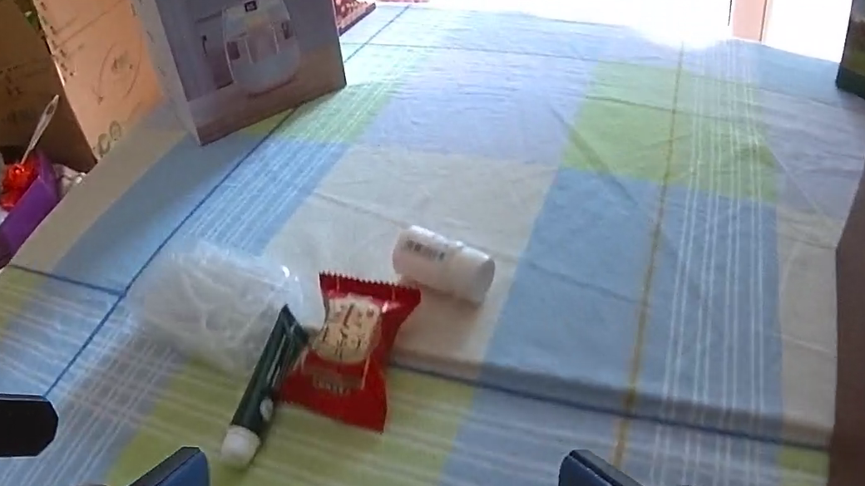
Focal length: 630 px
1. How long does the small white bottle near x=452, y=267 measure from end to end, in inches?
2.0 in
2. Before the grasp: does the small white bottle near x=452, y=267 fit within a 0.6 in grip aperture? True or false?
false
3. how far away is the red snack packet near x=336, y=380 from the camera in this shot
Measure in inches.
10.7 in
4. What is the Euclidean distance between the small white bottle near x=452, y=267 and the red snack packet near x=336, y=380, in inches?
3.1 in
5. What's the range from the camera to the small white bottle near x=452, y=267, in inches?
11.7 in
